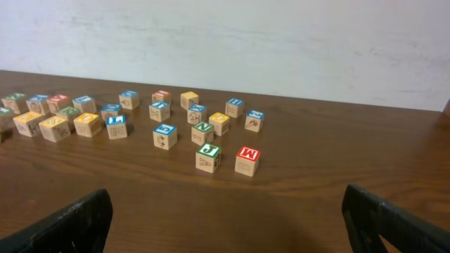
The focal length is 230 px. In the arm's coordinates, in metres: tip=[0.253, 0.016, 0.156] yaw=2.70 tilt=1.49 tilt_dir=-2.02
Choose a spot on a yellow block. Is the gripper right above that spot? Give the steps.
Yellow block: at (29, 116)
Where the gripper would land: below the picture
Error right in the picture: about -0.329 m
Error up in the picture: about 0.279 m
Picture right, in the arm's axes = (cos(yaw), sin(yaw)) = (cos(2.70), sin(2.70)) = (-0.904, 0.427)
Picture up, in the arm's axes = (-sin(yaw), cos(yaw)) = (-0.427, -0.904)
Move = error right * picture right + error up * picture up = -0.329 * (-0.904, 0.427) + 0.279 * (-0.427, -0.904) = (0.178, -0.393) m
Goal = tip + move = (0.253, 0.016) + (0.178, -0.393) = (0.431, -0.377) m
Distance to move = sqrt(0.178^2 + (-0.393)^2) = 0.431 m
Lined up (within 0.02 m)? 0.431 >= 0.02, so no
